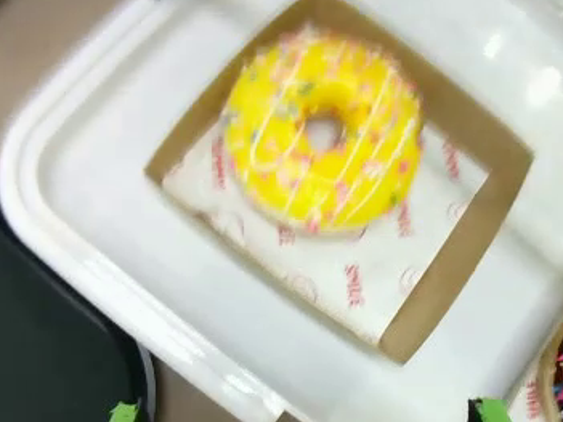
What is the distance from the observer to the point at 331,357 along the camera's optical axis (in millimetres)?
265

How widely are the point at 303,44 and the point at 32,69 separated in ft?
0.48

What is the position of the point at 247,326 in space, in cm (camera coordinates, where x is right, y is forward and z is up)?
(-1.6, 26.3, -5.3)

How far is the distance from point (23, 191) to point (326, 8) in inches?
6.70

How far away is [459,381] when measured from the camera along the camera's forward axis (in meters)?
0.27

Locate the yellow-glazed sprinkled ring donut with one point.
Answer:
(323, 127)

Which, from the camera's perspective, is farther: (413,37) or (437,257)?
(413,37)

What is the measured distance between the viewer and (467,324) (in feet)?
0.91

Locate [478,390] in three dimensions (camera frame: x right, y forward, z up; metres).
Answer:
(0.098, 0.269, -0.090)

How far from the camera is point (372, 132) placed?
25.4cm

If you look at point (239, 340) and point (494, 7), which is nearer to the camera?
point (239, 340)

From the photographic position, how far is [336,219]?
0.25 metres

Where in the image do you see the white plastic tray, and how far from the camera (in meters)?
[76,204], 0.262 meters

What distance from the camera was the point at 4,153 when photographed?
25.0cm

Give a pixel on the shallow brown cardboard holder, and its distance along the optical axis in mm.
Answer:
(467, 255), 271 mm

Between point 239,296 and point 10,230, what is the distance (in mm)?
118

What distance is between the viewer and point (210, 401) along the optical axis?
10.32 inches

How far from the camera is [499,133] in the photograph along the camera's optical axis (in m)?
0.27

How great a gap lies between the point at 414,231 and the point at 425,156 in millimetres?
40

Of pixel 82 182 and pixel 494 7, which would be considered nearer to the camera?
pixel 82 182
